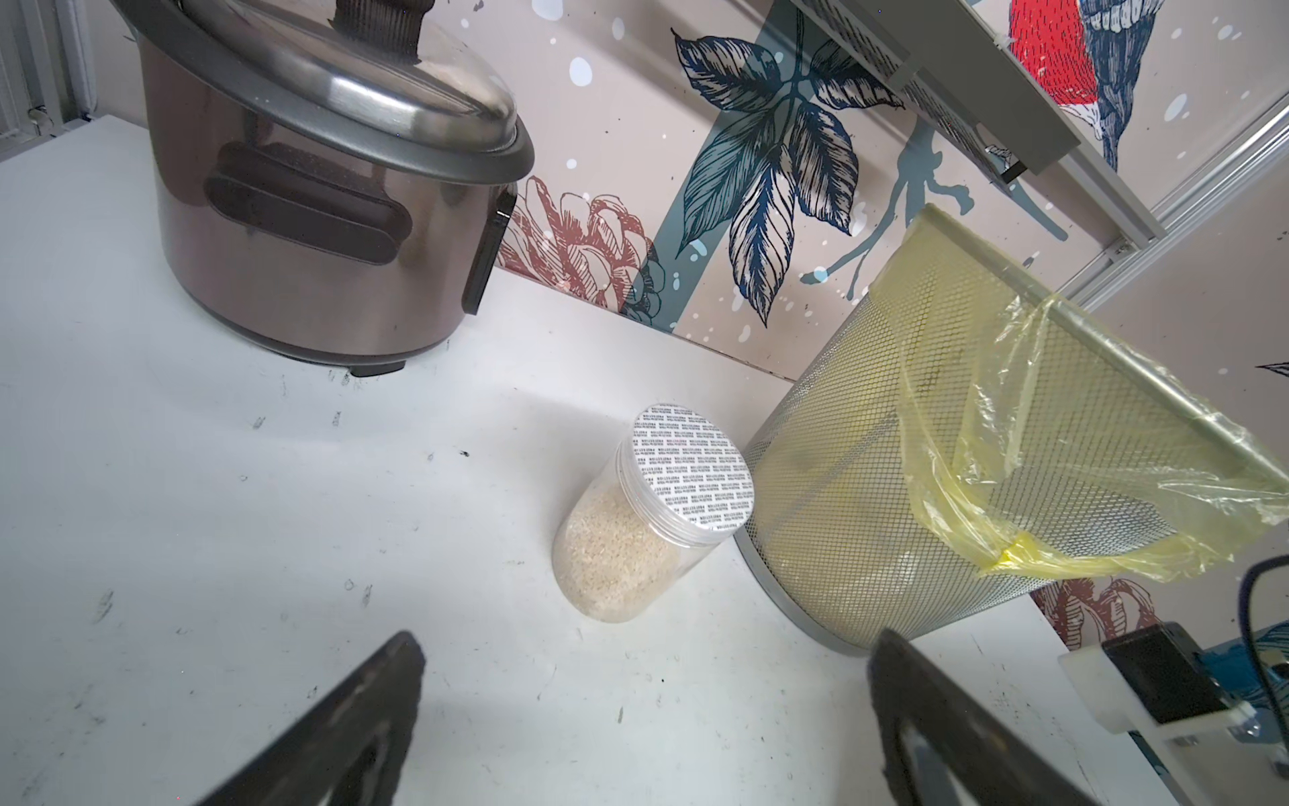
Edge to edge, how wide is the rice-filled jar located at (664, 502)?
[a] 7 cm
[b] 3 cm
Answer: a
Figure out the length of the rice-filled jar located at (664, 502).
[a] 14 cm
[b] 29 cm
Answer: a
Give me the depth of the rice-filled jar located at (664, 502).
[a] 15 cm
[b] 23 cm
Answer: b
